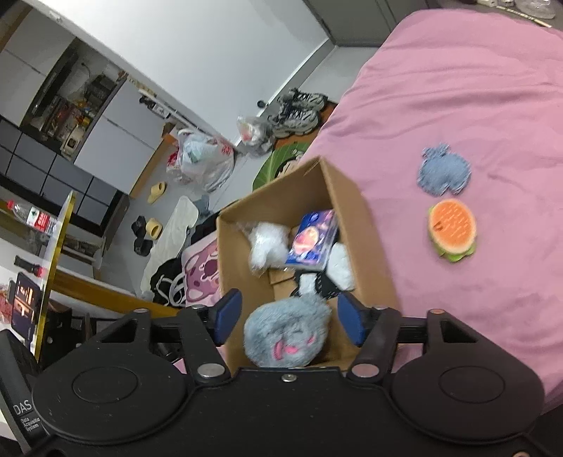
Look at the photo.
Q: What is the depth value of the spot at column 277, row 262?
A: Its depth is about 0.318m.
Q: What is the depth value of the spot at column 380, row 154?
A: Its depth is about 0.319m.
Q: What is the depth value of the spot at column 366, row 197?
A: Its depth is about 0.311m.
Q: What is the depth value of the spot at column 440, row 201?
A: Its depth is about 0.253m.
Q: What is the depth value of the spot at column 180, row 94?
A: Its depth is about 0.970m.
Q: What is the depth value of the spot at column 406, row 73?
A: Its depth is about 0.331m.
